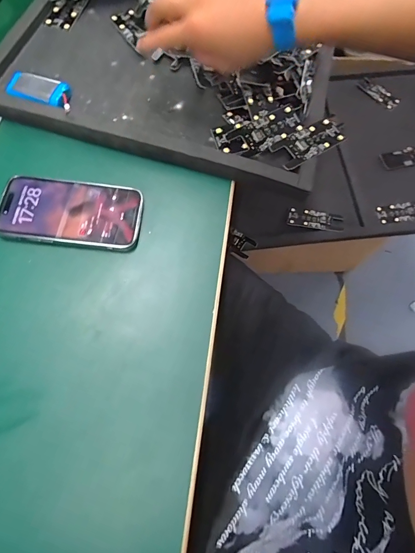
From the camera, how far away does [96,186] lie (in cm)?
36.7

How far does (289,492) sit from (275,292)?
0.289 meters

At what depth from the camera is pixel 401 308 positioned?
1103 mm

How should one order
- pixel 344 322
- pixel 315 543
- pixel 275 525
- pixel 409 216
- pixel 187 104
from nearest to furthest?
pixel 315 543 < pixel 275 525 < pixel 187 104 < pixel 409 216 < pixel 344 322

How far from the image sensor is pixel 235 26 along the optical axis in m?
0.301

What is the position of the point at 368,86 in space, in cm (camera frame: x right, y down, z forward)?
(35.4, -41.9, 72.5)

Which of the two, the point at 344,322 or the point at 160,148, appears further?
the point at 344,322

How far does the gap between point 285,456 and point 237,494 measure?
0.069 meters

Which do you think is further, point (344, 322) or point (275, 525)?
point (344, 322)

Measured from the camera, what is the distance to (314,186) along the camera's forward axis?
24.89 inches

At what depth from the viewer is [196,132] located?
400 millimetres

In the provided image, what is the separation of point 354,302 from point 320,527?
858 millimetres

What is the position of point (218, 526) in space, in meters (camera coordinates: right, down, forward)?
(0.011, 0.269, 0.394)

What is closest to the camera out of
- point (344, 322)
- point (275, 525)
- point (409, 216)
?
point (275, 525)

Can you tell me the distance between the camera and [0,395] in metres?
0.314

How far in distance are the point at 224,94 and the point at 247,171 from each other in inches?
4.93

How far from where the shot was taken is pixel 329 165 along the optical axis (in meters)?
0.624

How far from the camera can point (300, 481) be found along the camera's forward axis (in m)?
0.388

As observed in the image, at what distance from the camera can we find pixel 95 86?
41.0 cm

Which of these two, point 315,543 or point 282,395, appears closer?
point 315,543

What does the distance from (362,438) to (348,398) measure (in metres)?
0.043

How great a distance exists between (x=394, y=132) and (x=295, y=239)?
41.3 centimetres

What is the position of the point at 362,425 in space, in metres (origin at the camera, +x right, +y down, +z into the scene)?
(0.161, 0.152, 0.373)
